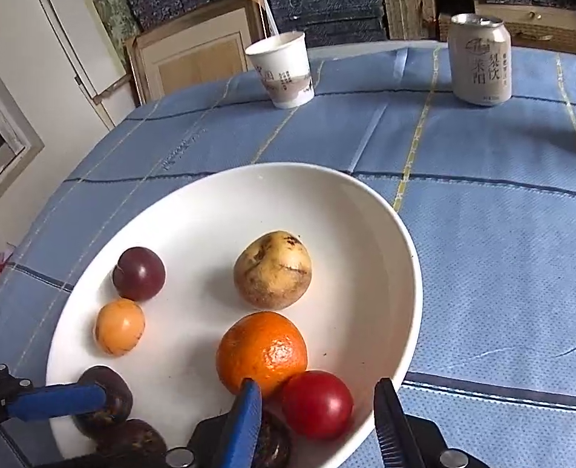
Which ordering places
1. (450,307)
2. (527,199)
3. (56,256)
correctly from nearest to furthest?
(450,307)
(527,199)
(56,256)

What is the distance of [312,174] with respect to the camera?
0.268 m

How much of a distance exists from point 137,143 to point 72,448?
47.1cm

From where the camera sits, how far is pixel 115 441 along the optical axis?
0.538ft

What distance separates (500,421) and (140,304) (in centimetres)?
25.5

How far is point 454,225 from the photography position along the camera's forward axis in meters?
0.237

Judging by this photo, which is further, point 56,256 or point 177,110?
point 177,110

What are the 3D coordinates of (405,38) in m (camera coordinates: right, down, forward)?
(0.374, -0.681, 1.102)

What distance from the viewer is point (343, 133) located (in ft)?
1.187

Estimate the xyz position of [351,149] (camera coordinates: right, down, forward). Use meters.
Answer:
(0.057, -0.079, 0.337)

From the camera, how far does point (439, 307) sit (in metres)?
0.198

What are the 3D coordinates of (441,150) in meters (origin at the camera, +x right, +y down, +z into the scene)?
(0.130, -0.076, 0.298)

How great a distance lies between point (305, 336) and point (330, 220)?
0.084 metres

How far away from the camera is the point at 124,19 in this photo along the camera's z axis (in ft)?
4.457

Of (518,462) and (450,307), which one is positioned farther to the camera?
(450,307)

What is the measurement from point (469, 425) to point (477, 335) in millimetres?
51

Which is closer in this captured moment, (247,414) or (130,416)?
(247,414)

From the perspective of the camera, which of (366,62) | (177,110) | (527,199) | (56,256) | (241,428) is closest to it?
(241,428)

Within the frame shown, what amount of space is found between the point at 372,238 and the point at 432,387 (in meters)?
0.093

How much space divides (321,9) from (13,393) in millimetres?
1329

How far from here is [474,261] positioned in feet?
0.695

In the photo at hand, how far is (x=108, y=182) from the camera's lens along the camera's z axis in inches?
18.85

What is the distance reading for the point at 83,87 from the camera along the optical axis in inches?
50.58
